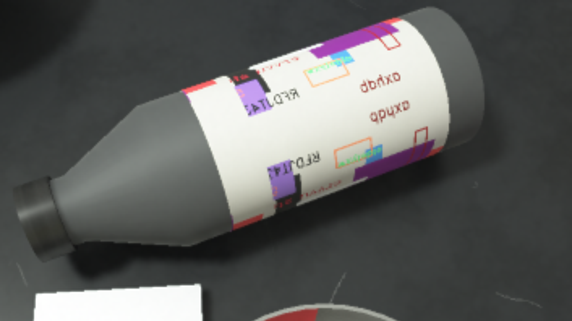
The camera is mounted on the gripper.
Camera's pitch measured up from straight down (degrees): 30
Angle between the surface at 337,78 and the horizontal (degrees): 4
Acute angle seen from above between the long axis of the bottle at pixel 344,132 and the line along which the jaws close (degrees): 22
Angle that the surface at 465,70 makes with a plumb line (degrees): 59
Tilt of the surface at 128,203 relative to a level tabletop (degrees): 47
